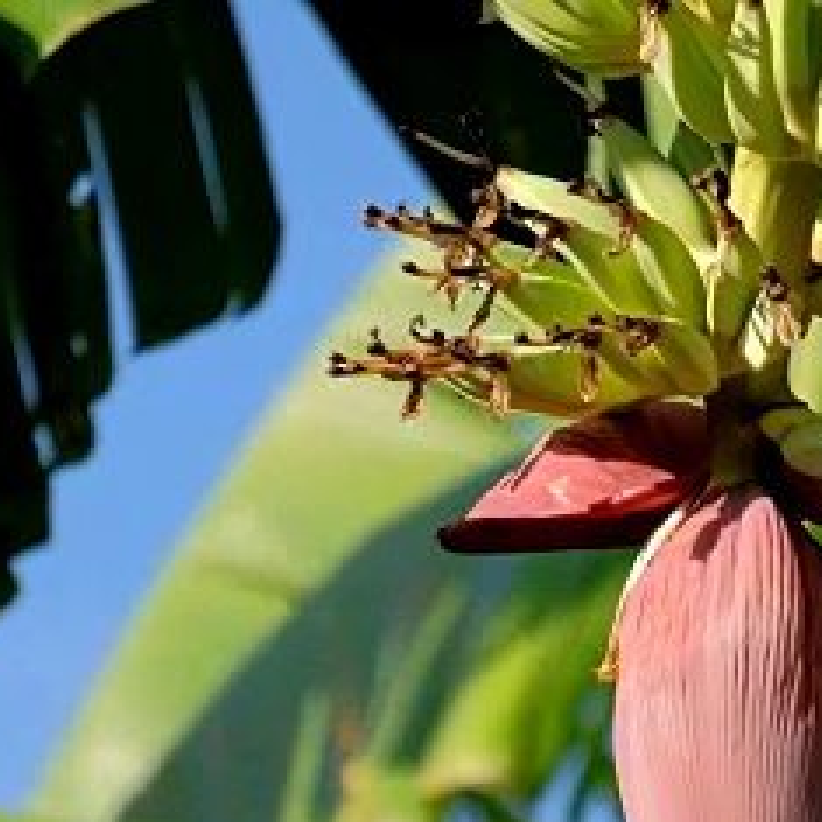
lens-to-bunch of green banana at pixel 582,288 distance: 1.60 m.
direct distance the purple banana blossom at pixel 725,743–the bunch of green banana at pixel 582,288: 0.19 m.
sensor-to-spot at pixel 739,578 distance: 1.52 m.
distance camera to the purple banana blossom: 1.48 m.
